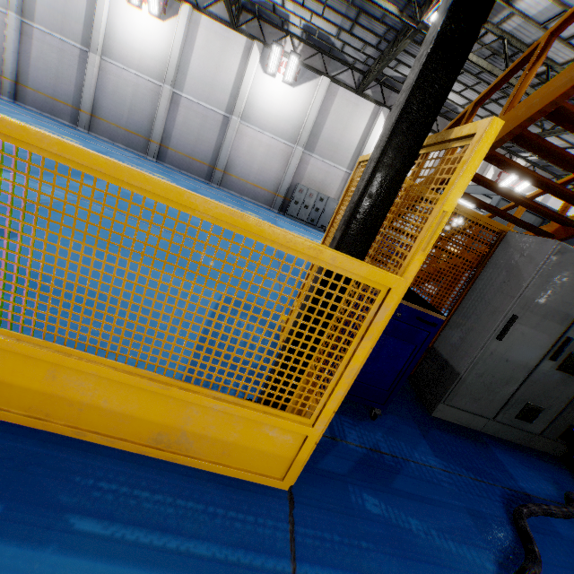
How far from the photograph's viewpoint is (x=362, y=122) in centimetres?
1733

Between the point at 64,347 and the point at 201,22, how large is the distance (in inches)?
804

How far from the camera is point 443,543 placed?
191 centimetres

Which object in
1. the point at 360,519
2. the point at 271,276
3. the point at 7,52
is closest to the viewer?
the point at 360,519

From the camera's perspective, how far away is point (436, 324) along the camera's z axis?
243 cm

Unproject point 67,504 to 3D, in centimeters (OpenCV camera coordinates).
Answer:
(-102, 101, 133)

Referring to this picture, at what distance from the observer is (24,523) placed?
122 centimetres

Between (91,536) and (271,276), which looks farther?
(271,276)

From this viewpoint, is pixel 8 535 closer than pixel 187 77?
Yes

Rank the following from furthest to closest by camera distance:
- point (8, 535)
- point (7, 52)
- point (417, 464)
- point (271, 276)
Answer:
point (7, 52) > point (271, 276) > point (417, 464) > point (8, 535)

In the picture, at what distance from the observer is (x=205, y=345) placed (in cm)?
147

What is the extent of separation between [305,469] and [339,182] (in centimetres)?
1857

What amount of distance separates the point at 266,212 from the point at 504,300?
14690mm

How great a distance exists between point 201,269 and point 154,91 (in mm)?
17156

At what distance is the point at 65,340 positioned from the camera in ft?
4.68

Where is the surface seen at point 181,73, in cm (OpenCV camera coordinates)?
(-592, -1202, 1612)

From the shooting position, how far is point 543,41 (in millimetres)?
3053

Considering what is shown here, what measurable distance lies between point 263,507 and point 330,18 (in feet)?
58.6

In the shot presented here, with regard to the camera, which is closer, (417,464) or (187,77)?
(417,464)

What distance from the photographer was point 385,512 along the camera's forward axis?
1.95 metres

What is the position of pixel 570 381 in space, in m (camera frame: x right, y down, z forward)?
(3.17, 1.06, 3.20)

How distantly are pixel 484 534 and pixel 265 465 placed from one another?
178 cm

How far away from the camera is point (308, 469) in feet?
6.61
